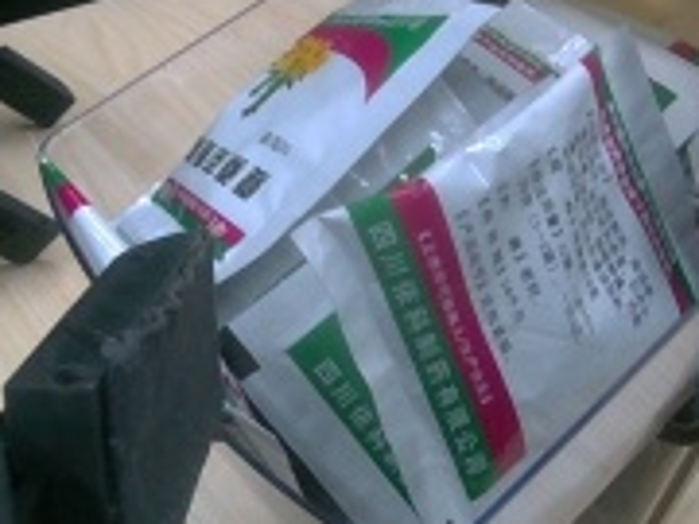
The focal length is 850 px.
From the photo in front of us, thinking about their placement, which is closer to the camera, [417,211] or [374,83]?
[417,211]

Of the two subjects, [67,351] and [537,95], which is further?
[537,95]

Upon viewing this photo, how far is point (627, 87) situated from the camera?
0.16 meters

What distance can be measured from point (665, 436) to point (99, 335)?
16.2cm

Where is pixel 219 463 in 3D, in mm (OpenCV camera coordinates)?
(-42, 66, 280)

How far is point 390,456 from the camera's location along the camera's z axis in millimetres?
148

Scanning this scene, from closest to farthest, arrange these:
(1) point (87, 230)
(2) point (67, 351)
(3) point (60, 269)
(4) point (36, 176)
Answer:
(2) point (67, 351) < (1) point (87, 230) < (3) point (60, 269) < (4) point (36, 176)

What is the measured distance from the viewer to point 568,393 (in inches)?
5.97

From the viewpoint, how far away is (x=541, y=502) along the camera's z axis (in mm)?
154

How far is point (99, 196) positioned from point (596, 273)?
112 millimetres

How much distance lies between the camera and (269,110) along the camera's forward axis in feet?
0.58

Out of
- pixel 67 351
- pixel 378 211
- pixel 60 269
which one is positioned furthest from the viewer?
pixel 60 269

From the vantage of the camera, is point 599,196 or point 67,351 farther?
point 599,196

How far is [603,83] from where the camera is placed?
0.15 m

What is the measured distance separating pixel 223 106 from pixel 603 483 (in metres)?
0.12

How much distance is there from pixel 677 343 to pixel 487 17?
0.07 meters

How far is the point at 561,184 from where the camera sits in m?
0.14

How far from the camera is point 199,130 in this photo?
0.658 feet

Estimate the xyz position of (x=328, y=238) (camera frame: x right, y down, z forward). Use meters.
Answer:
(-0.003, -0.004, 0.128)

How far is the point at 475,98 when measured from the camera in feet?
0.53

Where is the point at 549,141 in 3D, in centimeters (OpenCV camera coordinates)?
(3.4, -2.0, 14.1)

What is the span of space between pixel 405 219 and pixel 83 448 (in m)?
0.07

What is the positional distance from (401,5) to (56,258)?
0.21m
